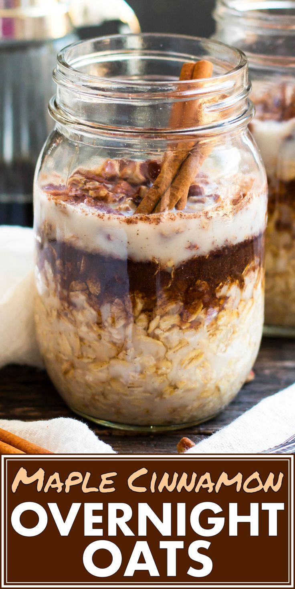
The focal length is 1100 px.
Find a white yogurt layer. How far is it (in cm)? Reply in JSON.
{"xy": [155, 229], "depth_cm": 37.1}
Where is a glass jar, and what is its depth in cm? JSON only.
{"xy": [158, 258], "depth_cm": 37.6}
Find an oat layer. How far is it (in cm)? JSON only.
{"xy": [149, 348], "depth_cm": 38.7}
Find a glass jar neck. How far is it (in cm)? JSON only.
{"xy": [150, 87], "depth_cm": 37.0}
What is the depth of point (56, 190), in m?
0.39
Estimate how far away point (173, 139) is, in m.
0.37
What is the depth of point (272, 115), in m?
0.44
